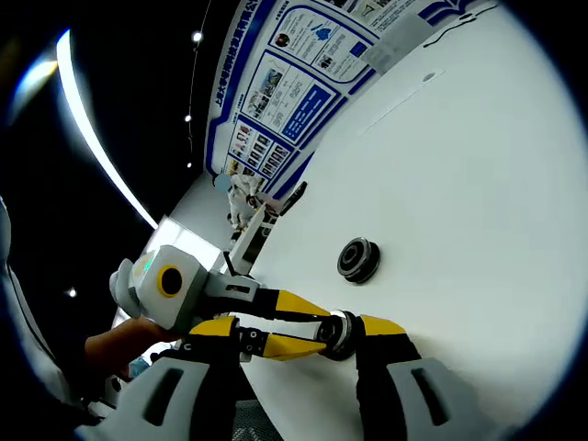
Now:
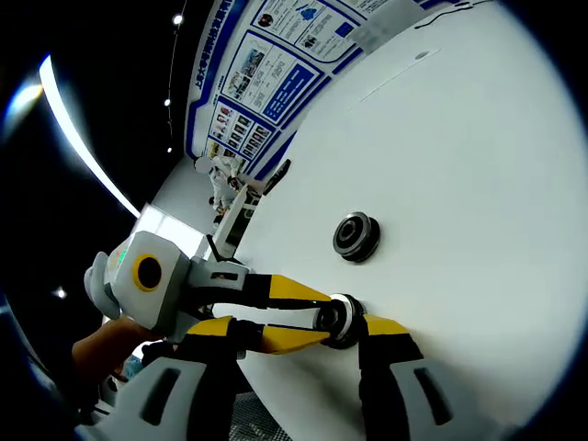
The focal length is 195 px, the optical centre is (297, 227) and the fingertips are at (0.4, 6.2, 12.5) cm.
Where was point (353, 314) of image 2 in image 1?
[349, 328]
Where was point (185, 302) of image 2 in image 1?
[201, 309]
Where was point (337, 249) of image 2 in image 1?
[340, 271]
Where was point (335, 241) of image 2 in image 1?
[339, 263]
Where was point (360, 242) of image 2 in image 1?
[360, 264]
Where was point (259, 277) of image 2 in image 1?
[268, 292]
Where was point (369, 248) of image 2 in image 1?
[369, 270]
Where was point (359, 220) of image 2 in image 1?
[360, 245]
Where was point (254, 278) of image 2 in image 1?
[264, 292]
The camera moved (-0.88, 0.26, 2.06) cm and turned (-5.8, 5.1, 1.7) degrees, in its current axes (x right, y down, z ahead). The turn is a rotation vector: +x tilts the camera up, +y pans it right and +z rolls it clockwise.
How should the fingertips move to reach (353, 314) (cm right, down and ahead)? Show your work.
Same point in image 1: (349, 328)
Lens distortion: significant, but it mostly cancels in the depth
Corrected for the turn = (349, 328) rotated by (5.8, -5.1, -1.7) degrees = (331, 301)
Shift in x = 331 - 353 = -22 px
Pixels from centre = 331 - 297 = 34 px
Depth = (focal length * move right - pixels from centre * move ahead) / shift = (195 * (-0.88) - 34 * 2.06) / (-22) = (-171.6 - 70.04) / (-22) = -241.64 / (-22) = 11.0 cm
Right of the camera ~ 3.5 cm
Down from the camera ~ 5.5 cm
Offset = (right, down, depth) - fingertips = (3.5, 5.5, 11.0) - (0.4, 6.2, 12.5) = (3.1, -0.7, -1.5) cm
Between the fingers? maybe
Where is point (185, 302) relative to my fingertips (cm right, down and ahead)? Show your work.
Same point in image 1: (201, 309)
Lens distortion: too large to triangulate
Depth by eye ~ 13.3 cm
Right of the camera ~ -9.3 cm
Down from the camera ~ 6.3 cm
Offset = (right, down, depth) - fingertips = (-9.3, 6.3, 13.3) - (0.4, 6.2, 12.5) = (-9.7, 0.1, 0.8) cm
Between the fingers? no
